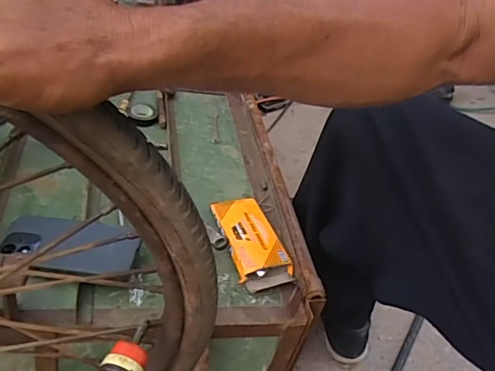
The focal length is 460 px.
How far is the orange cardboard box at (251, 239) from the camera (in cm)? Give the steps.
Opposite edges: (237, 199), (271, 287)
True span: about 13.4 cm
Span in the image = sqrt((271 - 237)^2 + (287 - 199)^2) = 94 px
Distance from the camera = focal length * true span / span in the image = 460 * 13.4 / 94 = 65.6 cm
